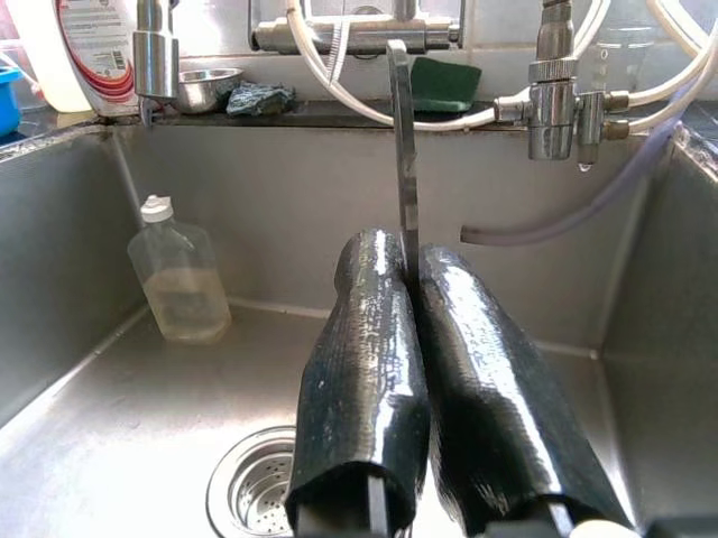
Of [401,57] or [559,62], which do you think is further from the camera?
[559,62]

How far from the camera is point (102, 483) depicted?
0.377 metres

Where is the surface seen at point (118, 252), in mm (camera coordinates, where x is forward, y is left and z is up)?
(520, 283, 12)

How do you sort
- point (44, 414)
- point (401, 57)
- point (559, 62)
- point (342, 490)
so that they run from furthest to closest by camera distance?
point (44, 414)
point (559, 62)
point (401, 57)
point (342, 490)

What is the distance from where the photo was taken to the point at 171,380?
475mm

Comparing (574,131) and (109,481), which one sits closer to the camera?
(574,131)

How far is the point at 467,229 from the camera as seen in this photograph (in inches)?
16.75

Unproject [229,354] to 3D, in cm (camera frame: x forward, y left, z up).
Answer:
(50.4, 14.9, -10.3)

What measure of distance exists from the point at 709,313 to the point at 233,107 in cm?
40.4

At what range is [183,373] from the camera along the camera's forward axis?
0.484m

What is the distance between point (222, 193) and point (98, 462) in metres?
0.286

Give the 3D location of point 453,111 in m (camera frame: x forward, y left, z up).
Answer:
(0.380, -0.078, 0.128)

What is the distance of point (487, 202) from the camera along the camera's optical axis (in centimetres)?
40.7

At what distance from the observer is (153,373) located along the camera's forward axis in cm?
48.5

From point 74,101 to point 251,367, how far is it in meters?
0.365

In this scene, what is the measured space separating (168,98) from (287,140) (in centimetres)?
18.5

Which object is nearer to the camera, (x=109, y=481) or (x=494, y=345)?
(x=494, y=345)

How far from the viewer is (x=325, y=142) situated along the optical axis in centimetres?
43.0

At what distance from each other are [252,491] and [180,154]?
1.140 ft

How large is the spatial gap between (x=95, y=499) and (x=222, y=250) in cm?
27.6

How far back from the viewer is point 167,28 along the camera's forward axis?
25.0cm

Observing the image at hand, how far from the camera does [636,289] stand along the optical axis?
1.146ft

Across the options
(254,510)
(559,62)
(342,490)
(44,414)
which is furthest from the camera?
(44,414)
